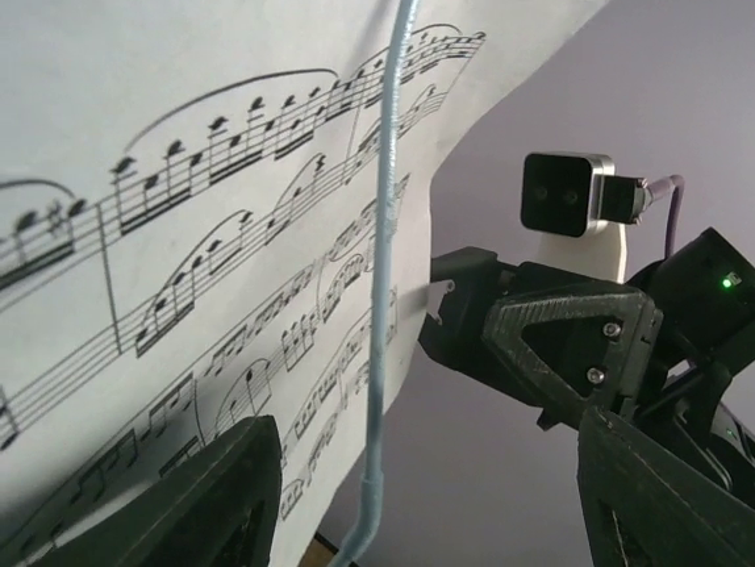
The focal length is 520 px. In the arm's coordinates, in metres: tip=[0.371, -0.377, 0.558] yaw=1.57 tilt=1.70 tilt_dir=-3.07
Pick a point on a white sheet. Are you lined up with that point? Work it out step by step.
White sheet: at (191, 87)
Going straight down, the gripper lands at: (377, 523)
Offset right in the picture ≈ -0.053 m
Offset up in the picture ≈ -0.022 m (as if seen from straight overhead; perspective puts the point's pixel above the landing spot)
Picture right, in the arm's axes = (cos(yaw), sin(yaw)) = (cos(1.57), sin(1.57)) = (0.001, 1.000)
Picture up, in the arm's axes = (-sin(yaw), cos(yaw)) = (-1.000, 0.001)
Move = offset right × picture right + offset up × picture up = -0.053 × (0.001, 1.000) + (-0.022) × (-1.000, 0.001) = (0.022, -0.053) m
Target = tip + move = (0.371, -0.377) + (0.022, -0.053) = (0.393, -0.430) m
Length of the move = √(0.022² + (-0.053)²) = 0.057 m
Lined up (within 0.02 m)? 0.057 ≥ 0.02, so no
